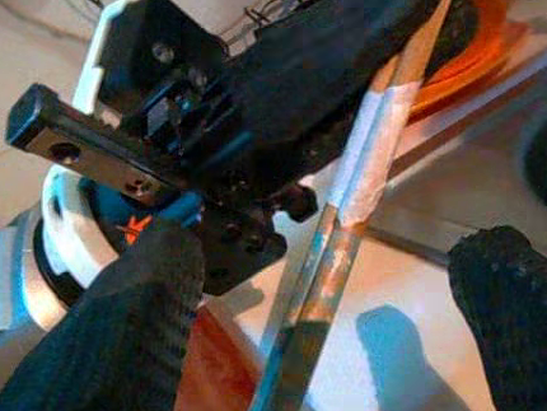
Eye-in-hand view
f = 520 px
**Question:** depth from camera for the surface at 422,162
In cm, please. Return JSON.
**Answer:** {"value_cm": 26.3}

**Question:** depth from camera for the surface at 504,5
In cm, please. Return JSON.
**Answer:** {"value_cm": 32.7}

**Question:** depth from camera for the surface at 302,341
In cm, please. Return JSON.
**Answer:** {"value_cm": 11.2}

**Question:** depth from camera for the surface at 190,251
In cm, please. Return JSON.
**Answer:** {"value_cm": 9.8}

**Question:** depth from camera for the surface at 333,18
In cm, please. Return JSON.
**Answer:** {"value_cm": 11.6}

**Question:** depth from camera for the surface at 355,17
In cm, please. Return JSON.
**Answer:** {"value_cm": 11.2}

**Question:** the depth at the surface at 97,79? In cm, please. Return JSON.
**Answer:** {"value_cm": 16.6}

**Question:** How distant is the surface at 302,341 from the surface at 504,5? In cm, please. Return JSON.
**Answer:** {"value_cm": 30.7}

